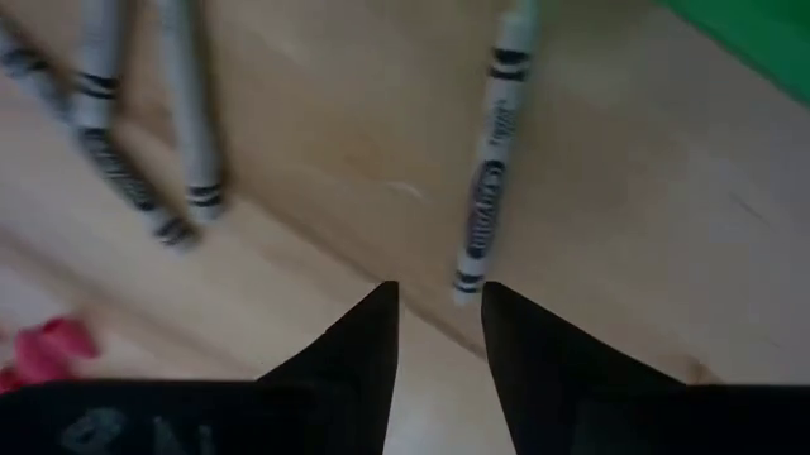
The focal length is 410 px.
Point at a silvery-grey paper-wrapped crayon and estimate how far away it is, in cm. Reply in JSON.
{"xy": [23, 63], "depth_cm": 11.6}
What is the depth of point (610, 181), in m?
0.110
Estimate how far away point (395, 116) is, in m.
0.111
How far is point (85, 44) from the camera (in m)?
0.111
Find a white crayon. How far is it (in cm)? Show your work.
Location: (94, 96)
Edges: (79, 61), (120, 65)
Apparent span = √((120 - 79)² + (65 - 61)²) = 41 px
Real span ≈ 1.1 cm
Depth = focal length · real span / apparent span = 410 · 1.1 / 41 = 11.0 cm
